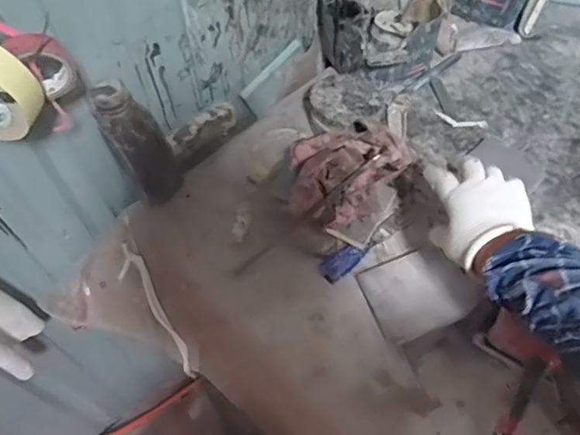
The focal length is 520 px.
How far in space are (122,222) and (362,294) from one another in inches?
13.40

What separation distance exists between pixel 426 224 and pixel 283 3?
1.213 feet

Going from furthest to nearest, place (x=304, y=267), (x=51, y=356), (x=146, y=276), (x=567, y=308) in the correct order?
(x=51, y=356), (x=146, y=276), (x=304, y=267), (x=567, y=308)

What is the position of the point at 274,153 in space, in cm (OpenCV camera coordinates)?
(-2.2, -9.0, 74.2)

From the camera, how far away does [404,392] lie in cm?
57.8

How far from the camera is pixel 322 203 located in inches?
25.89

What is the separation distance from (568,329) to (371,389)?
25.3 cm

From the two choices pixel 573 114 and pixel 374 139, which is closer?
pixel 374 139

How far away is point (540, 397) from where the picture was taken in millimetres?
550

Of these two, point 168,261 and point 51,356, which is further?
point 51,356

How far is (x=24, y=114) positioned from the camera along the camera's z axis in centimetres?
45.0

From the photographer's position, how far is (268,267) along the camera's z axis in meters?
0.66

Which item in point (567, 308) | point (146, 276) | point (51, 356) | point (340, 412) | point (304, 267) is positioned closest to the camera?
point (567, 308)

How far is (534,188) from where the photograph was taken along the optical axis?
715 mm

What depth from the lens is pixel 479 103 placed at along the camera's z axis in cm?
80.4

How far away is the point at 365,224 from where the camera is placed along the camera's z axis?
66.0cm

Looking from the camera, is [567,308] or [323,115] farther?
[323,115]

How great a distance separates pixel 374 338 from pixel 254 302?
15.1cm

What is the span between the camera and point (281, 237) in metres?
0.68

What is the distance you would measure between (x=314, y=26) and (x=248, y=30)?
0.474 ft

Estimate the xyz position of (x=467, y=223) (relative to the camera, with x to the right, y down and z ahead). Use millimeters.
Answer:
(179, 6, 516)

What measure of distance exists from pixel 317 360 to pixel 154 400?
76.1cm

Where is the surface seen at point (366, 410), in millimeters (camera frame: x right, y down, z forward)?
(84, 213, 571)
